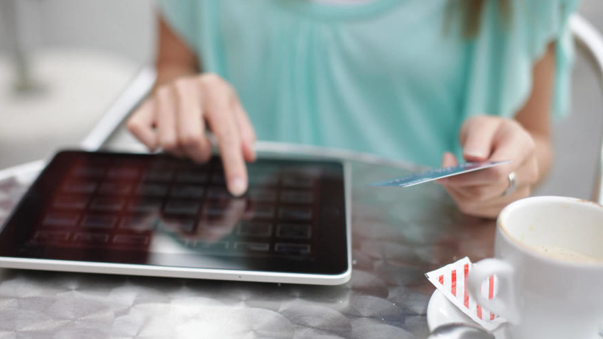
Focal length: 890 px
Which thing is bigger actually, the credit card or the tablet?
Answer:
Probably the tablet.
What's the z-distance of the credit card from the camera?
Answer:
I'd estimate 56.8 cm.
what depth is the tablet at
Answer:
61.7 cm.
